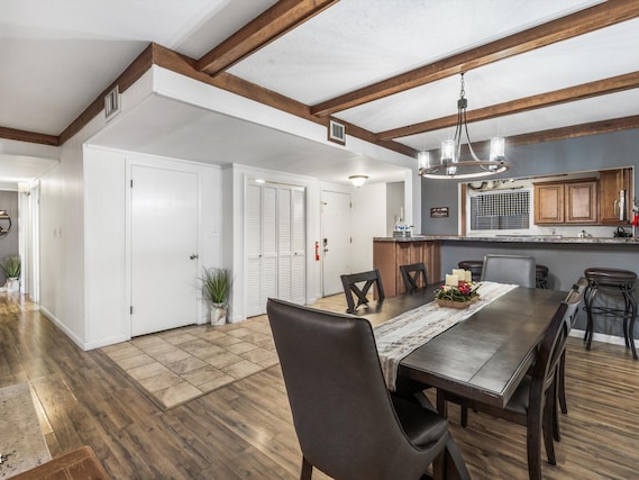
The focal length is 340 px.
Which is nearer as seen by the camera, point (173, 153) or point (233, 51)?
point (233, 51)

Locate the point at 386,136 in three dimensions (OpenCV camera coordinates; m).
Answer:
(0.80, -1.24, 4.06)

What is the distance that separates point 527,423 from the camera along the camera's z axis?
1511mm

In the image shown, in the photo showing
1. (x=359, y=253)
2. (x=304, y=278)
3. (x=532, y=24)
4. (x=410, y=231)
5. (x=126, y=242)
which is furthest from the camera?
(x=359, y=253)

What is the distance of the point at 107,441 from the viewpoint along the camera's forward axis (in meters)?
1.96

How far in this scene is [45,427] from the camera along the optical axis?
2.07 m

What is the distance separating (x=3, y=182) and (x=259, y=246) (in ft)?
17.3

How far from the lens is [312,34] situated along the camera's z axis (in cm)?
204

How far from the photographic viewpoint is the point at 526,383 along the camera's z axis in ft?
5.71

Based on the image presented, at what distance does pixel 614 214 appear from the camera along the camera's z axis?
4539mm

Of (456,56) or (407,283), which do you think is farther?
(407,283)

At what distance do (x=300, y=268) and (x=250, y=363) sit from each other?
2.41 meters

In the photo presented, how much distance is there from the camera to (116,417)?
220 centimetres

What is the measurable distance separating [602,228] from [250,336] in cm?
530

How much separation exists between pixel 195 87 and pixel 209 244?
2.48 m

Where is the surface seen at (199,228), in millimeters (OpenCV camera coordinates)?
(-1564, -146, 4344)

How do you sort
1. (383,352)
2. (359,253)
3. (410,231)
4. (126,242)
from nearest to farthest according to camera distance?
(383,352), (126,242), (410,231), (359,253)

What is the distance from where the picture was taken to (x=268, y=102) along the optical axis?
2.82m

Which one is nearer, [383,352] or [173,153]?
[383,352]

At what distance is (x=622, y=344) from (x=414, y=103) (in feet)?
10.9

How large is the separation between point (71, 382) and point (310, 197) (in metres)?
3.85

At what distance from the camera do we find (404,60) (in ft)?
7.86

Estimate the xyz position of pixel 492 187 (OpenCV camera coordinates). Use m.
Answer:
(2.64, -0.81, 5.23)
